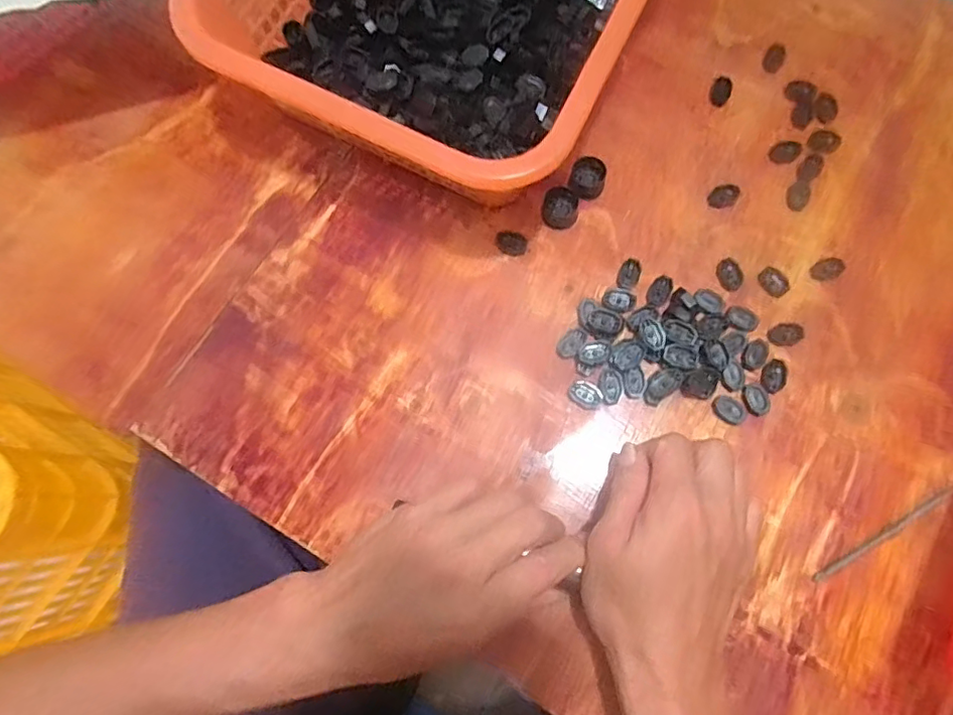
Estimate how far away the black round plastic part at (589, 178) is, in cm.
40.4
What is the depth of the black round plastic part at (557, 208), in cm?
40.0
